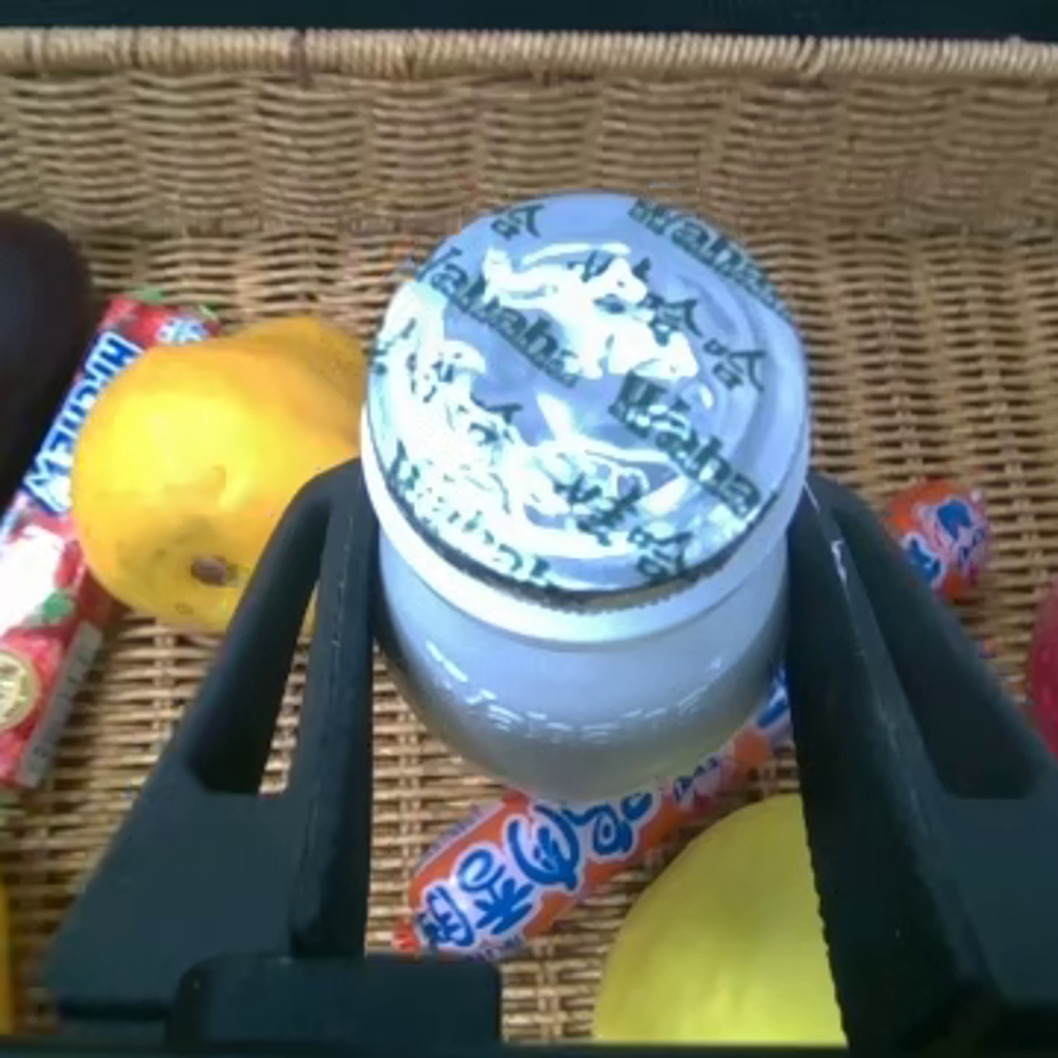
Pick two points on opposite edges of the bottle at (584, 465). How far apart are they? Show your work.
Physical span: about 6.5 cm
Edge pixels: (584, 195), (584, 797)
Apparent span = 797 - 195 = 602 px
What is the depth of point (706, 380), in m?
0.085
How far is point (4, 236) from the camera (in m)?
0.241
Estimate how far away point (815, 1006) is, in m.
0.155
